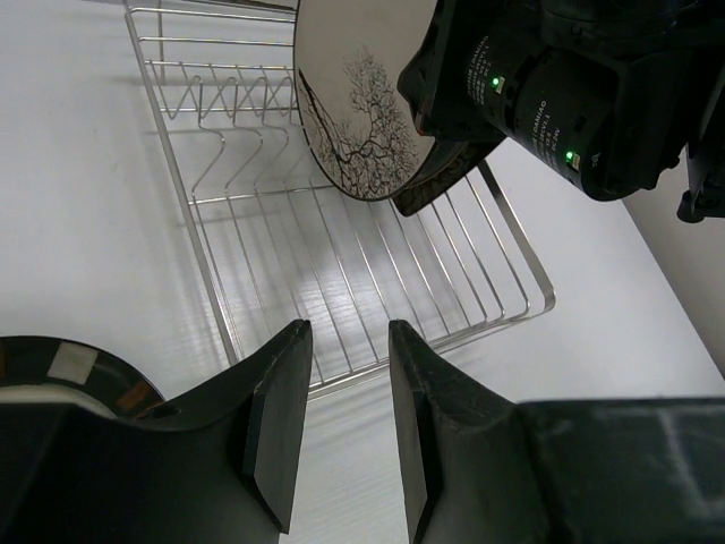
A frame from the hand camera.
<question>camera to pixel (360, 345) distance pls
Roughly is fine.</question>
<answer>44 cm.</answer>
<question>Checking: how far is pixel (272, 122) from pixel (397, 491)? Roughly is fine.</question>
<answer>41 cm.</answer>
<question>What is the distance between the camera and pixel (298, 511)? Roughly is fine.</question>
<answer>36 cm.</answer>
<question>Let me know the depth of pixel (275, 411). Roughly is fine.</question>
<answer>10 cm.</answer>
